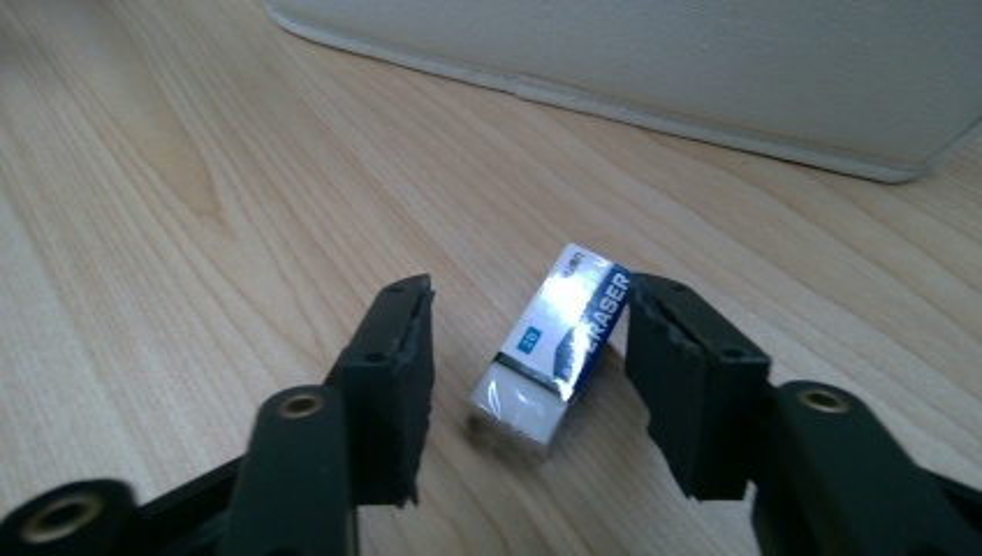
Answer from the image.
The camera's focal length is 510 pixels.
How wide is the small eraser located at 536,376 where the fingers would close on it? [cm]
approx. 1.7 centimeters
Compute the depth of the small eraser located at 536,376 in camera coordinates. [cm]
approx. 9.7 centimeters
